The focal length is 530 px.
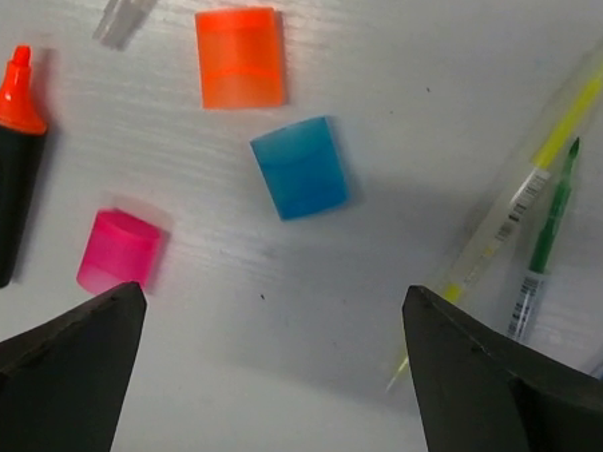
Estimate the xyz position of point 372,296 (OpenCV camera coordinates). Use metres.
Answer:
(0.027, 0.027, 0.199)

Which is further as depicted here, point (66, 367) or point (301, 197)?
point (301, 197)

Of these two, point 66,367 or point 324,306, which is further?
point 324,306

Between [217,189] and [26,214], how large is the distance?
0.080 metres

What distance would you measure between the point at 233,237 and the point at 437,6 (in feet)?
0.350

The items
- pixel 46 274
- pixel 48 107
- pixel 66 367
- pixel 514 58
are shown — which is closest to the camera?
pixel 66 367

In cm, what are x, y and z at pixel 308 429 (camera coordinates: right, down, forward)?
(0.3, 8.7, 22.3)

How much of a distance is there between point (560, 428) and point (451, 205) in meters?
0.128

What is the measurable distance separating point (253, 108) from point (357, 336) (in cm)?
9.5

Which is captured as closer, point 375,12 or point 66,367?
point 66,367

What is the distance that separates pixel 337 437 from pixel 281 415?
2.6cm

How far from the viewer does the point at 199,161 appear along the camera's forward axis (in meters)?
0.193

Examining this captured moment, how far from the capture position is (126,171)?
0.199m

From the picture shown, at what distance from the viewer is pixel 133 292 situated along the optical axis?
0.463 ft

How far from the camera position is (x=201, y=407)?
227 millimetres

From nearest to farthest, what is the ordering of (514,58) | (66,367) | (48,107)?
(66,367) < (514,58) < (48,107)

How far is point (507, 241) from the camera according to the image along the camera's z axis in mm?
184

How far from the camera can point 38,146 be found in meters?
0.192

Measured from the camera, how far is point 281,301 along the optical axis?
20.6 cm

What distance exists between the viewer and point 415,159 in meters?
0.181

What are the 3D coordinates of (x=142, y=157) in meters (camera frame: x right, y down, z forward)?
(-0.060, -0.026, 0.196)

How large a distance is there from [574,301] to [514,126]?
67 millimetres

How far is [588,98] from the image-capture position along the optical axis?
0.540 feet
